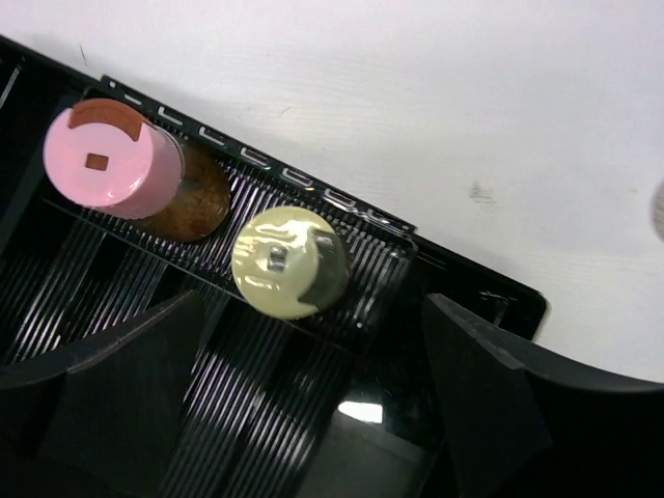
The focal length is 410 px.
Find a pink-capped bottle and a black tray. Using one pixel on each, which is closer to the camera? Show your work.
Pink-capped bottle: at (116, 165), depth ~ 16.7 cm
Black tray: at (79, 272), depth ~ 25.8 cm
Comparison: 16.7 < 25.8
Closer: pink-capped bottle
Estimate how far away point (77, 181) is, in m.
0.17
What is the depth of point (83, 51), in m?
0.28
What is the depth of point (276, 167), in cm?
23.0
